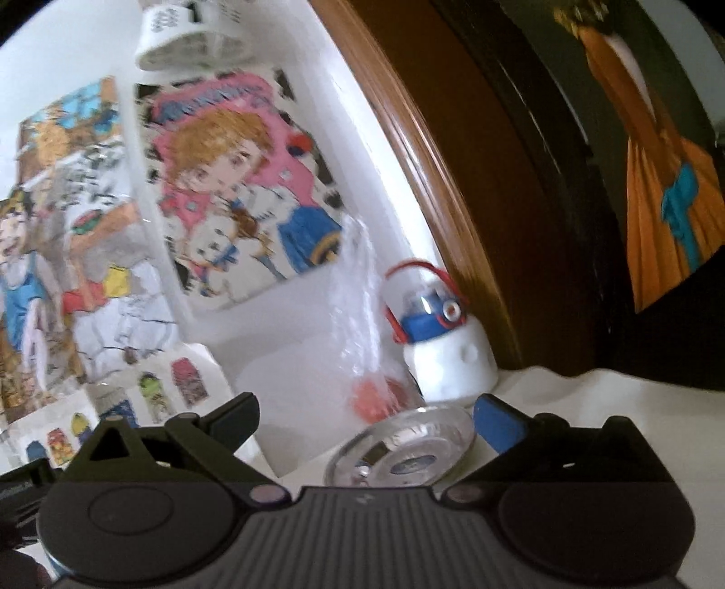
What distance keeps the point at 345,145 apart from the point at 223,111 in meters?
0.210

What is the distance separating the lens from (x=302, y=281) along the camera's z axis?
1.517 ft

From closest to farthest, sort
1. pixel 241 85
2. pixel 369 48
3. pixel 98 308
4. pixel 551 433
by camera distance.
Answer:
1. pixel 551 433
2. pixel 98 308
3. pixel 369 48
4. pixel 241 85

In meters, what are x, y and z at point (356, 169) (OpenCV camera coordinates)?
(-0.016, -0.236, 0.510)

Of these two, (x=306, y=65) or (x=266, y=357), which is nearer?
(x=266, y=357)

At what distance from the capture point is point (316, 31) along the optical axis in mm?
445

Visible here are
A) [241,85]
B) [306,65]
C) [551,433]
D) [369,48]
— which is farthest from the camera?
[306,65]

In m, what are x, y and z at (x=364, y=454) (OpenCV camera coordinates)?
(-0.003, 0.160, 0.362)

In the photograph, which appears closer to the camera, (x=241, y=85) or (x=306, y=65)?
(x=241, y=85)

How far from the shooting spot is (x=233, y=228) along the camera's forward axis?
42.4 cm

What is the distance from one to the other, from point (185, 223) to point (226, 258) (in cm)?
7.8

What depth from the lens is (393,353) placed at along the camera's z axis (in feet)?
1.407

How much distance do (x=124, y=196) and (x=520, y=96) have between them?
0.665 m

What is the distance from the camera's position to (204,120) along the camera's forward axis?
0.403m

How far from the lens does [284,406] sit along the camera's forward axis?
0.439 m

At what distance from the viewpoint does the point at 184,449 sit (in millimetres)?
68

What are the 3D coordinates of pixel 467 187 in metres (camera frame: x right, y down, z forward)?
(0.137, -0.173, 0.417)

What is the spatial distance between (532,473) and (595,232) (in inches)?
24.21

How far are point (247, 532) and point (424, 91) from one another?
0.514 m

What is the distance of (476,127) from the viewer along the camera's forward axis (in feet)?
1.420

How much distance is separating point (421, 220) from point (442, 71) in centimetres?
25.4

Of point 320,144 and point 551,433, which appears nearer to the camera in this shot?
point 551,433

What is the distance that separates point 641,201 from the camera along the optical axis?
0.497 meters
